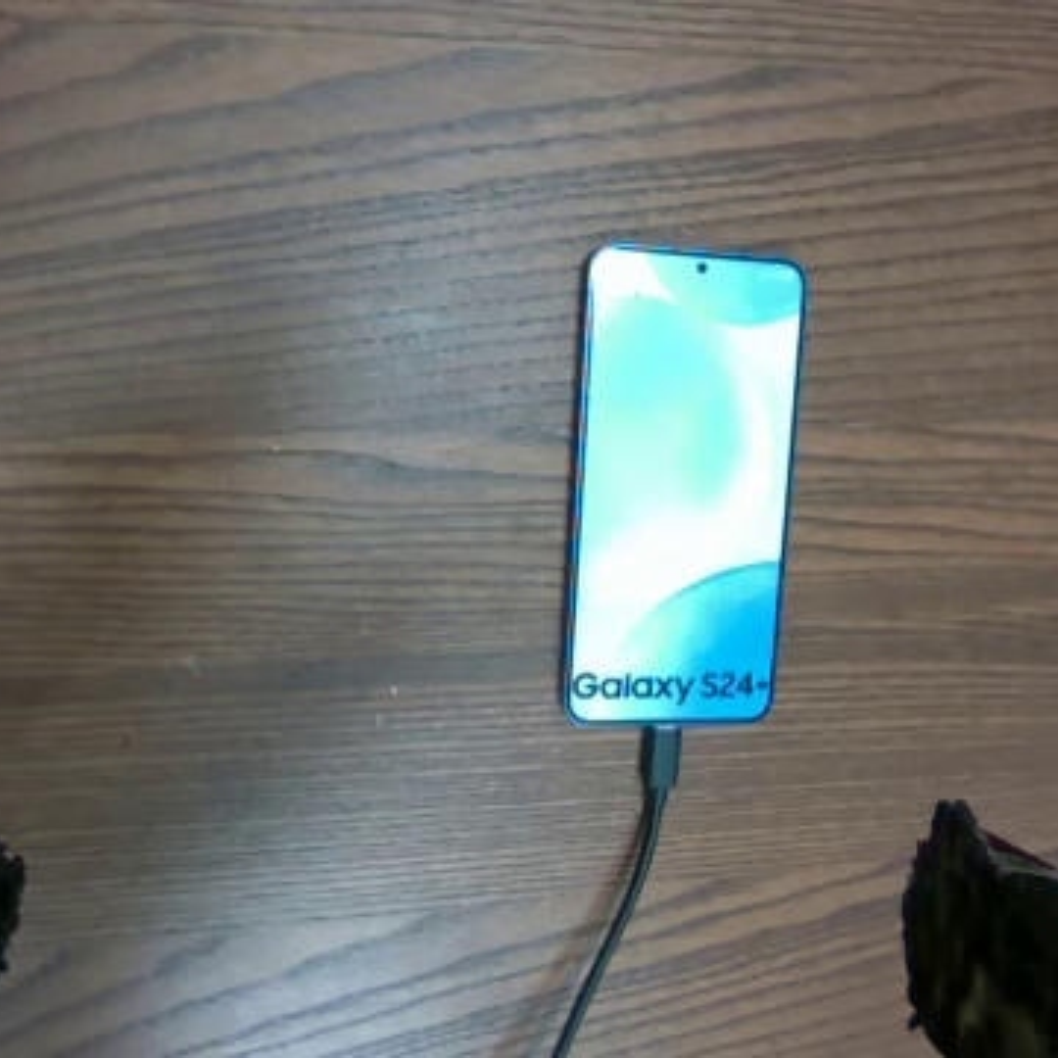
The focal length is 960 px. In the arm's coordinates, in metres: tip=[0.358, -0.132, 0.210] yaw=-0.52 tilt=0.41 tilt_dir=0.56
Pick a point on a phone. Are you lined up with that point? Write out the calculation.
Phone: at (695, 310)
Going straight down, the gripper lands at: (335, 572)
Offset right in the picture ≈ 0.116 m
Offset up in the picture ≈ 0.086 m
Picture right, in the arm's axes = (cos(yaw), sin(yaw)) = (cos(-0.52), sin(-0.52)) = (0.868, -0.497)
Picture up, in the arm's axes = (-sin(yaw), cos(yaw)) = (0.497, 0.868)
Move = offset right * picture right + offset up * picture up = 0.116 * (0.868, -0.497) + 0.086 * (0.497, 0.868) = (0.143, 0.017) m
Target = tip + move = (0.358, -0.132) + (0.143, 0.017) = (0.501, -0.115) m
Length of the move = sqrt(0.143^2 + 0.017^2) = 0.144 m
Lined up (within 0.02 m)? 0.144 >= 0.02, so no
